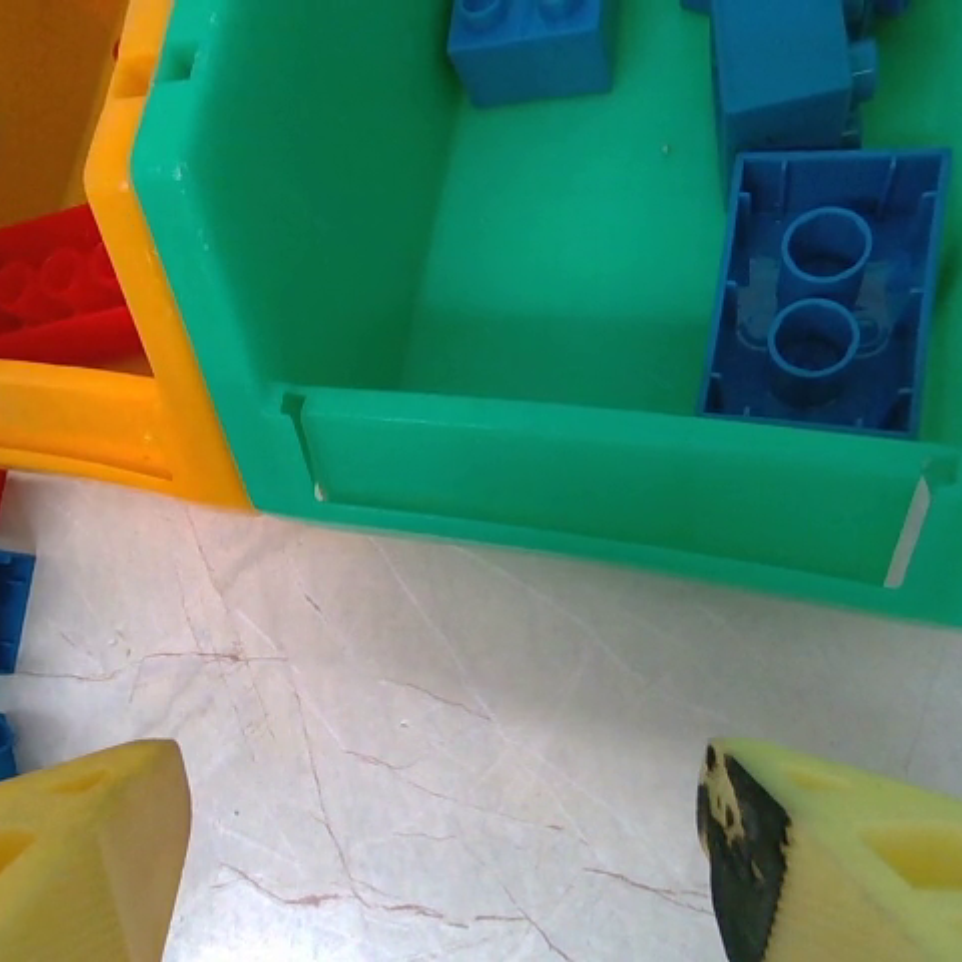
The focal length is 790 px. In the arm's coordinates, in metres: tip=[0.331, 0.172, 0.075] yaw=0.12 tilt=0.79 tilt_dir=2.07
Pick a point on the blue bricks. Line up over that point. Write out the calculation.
Blue bricks: at (820, 281)
Where the gripper would land: (558, 749)
Gap right in the picture ~ 0.052 m
Gap up in the picture ~ 0.072 m
Picture right, in the arm's axes = (cos(yaw), sin(yaw)) = (cos(0.12), sin(0.12)) = (0.993, 0.120)
Picture up, in the arm's axes = (-sin(yaw), cos(yaw)) = (-0.120, 0.993)
Move = gap right * picture right + gap up * picture up = 0.052 * (0.993, 0.120) + 0.072 * (-0.120, 0.993) = (0.043, 0.078) m
Goal = tip + move = (0.331, 0.172) + (0.043, 0.078) = (0.374, 0.250) m
Length of the move = sqrt(0.043**2 + 0.078**2) = 0.089 m
Lined up to begin with (within 0.02 m)? 0.089 >= 0.02, so no
